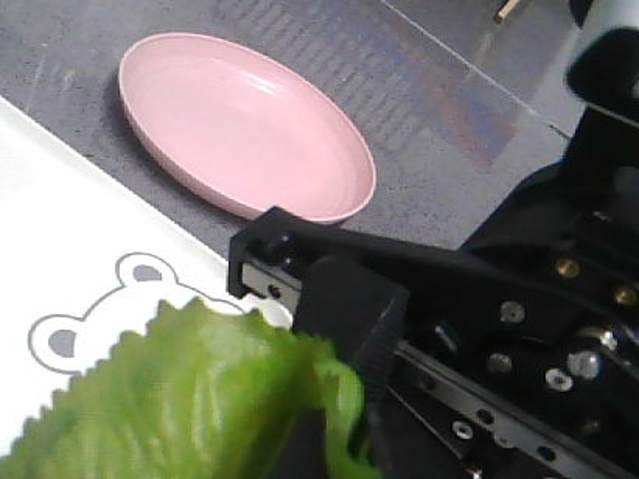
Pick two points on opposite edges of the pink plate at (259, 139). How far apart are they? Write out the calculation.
Physical span ≈ 19.2 cm
Endpoints: (120, 70), (371, 195)
Apparent span = sqrt((371 - 120)^2 + (195 - 70)^2) = 280 px
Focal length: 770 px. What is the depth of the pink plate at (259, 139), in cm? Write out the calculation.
Distance = focal length * physical span / apparent span = 770 * 19.2 / 280 = 52.8 cm
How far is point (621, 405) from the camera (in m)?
0.16
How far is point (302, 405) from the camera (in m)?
0.12
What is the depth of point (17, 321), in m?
0.37
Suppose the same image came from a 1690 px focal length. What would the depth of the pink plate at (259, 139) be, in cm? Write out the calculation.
Distance = focal length * physical span / apparent span = 1690 * 19.2 / 280 = 115.9 cm
